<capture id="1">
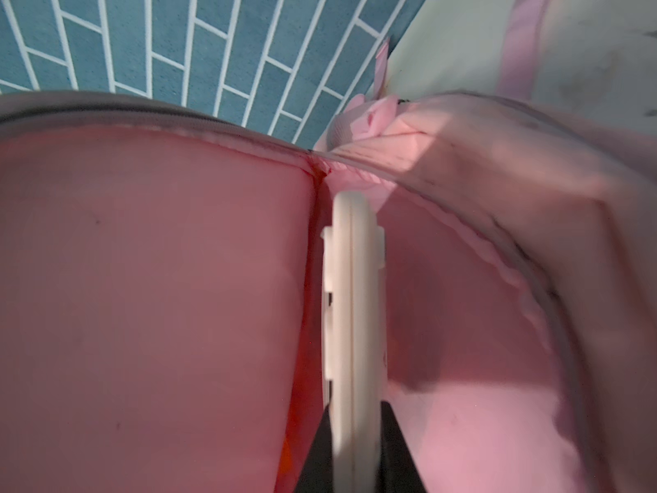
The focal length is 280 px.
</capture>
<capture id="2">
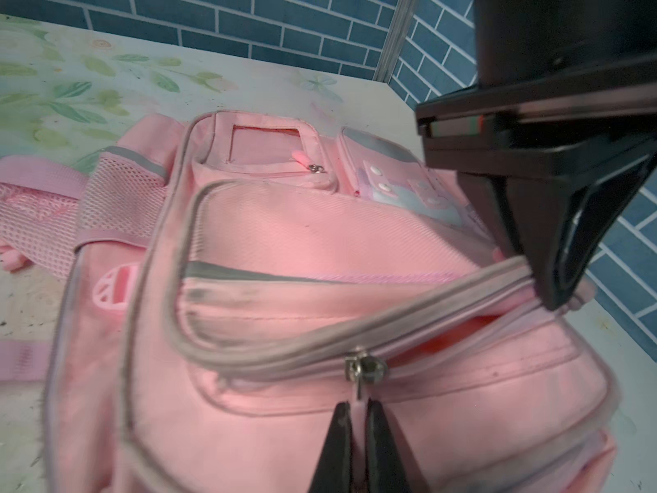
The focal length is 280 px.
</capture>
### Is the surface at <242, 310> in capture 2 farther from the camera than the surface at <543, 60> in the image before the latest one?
no

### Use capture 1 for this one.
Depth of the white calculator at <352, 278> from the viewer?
about 7.0 cm

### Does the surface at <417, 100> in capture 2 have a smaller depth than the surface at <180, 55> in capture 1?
no

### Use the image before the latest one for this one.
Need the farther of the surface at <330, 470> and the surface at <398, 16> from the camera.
the surface at <398, 16>

